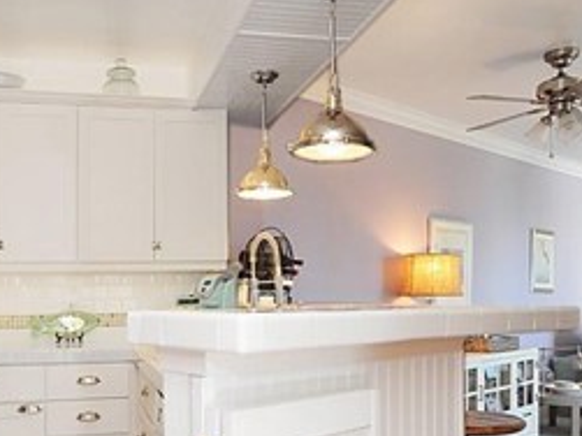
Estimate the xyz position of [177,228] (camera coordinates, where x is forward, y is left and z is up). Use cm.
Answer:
(367, 63, -7)

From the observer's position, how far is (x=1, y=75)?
3.53m

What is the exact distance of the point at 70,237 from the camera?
352cm

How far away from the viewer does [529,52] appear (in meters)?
3.80

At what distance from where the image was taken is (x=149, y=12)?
325 cm

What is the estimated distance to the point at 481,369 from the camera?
4.61 m

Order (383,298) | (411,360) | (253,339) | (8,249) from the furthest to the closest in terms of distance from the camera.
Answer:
(383,298), (8,249), (411,360), (253,339)

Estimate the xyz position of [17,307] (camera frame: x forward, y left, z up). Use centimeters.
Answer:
(362, 151, -50)

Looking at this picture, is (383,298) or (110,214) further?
(383,298)

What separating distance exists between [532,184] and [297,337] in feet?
17.9

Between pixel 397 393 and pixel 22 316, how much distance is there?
8.79ft

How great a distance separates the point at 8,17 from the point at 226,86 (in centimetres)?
108

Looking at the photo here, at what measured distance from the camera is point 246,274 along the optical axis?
2683 mm

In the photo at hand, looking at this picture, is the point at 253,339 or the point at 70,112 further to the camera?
the point at 70,112

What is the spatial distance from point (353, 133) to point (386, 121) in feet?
8.21

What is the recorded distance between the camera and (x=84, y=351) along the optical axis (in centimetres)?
312

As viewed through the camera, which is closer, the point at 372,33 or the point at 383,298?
the point at 372,33

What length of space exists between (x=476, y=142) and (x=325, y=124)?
3462 mm

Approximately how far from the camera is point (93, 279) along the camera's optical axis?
3760 mm

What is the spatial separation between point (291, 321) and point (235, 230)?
9.27 feet

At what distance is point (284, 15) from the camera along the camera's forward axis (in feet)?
8.33

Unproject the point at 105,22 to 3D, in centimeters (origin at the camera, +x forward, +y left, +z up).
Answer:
(336, 91, 95)

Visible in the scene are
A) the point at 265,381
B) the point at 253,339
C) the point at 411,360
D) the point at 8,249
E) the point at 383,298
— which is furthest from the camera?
the point at 383,298
